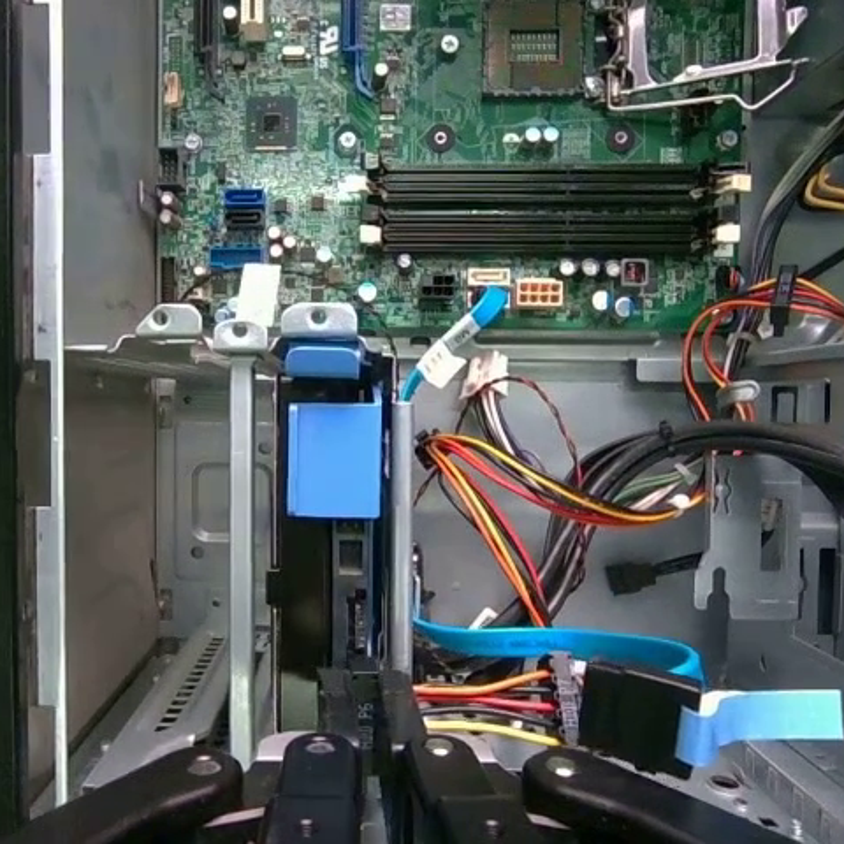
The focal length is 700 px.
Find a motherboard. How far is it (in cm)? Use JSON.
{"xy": [417, 153], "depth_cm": 29.3}
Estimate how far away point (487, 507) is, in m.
0.246
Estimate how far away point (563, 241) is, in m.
0.286
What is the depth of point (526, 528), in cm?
30.0
